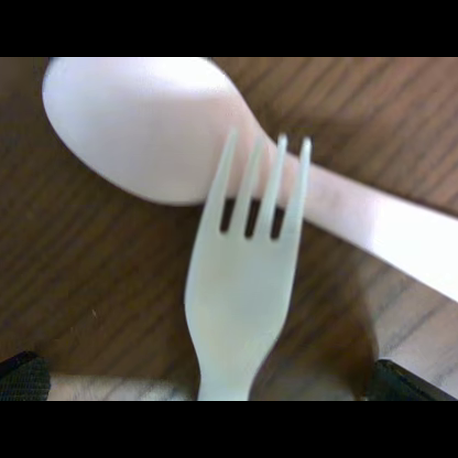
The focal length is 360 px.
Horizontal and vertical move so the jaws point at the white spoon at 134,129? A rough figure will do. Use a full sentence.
The end effector points straight at the white spoon at 134,129 after shifting 0.02 m left and 0.06 m up.
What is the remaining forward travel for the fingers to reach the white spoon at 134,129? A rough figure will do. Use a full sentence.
Only counting the approach direction, the white spoon at 134,129 is forward of the fingertip plane by 0.02 m.
